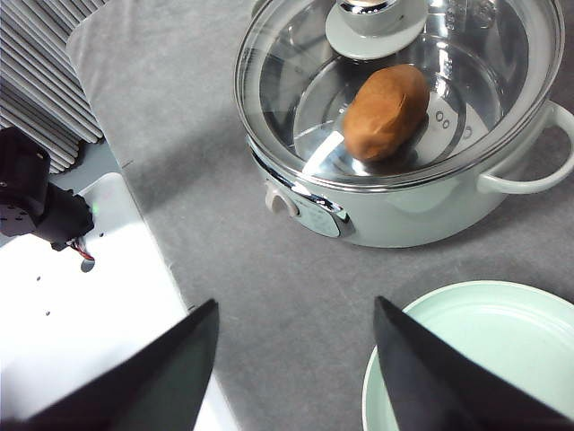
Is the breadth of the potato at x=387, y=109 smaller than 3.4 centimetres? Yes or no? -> No
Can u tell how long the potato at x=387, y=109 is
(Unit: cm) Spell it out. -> Nine centimetres
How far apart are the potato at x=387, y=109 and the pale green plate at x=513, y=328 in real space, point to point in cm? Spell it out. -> Twenty centimetres
